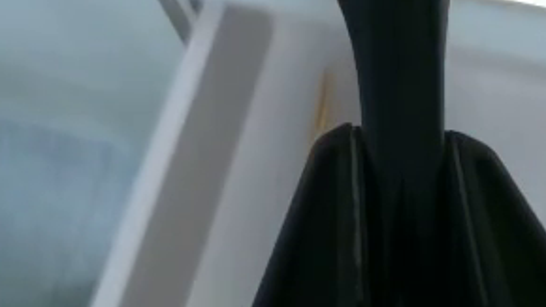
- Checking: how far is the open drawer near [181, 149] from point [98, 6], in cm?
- 12.0 cm
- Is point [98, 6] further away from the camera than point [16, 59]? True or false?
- false
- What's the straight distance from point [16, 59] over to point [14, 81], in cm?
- 8.1 cm
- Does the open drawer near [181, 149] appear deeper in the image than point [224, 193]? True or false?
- false
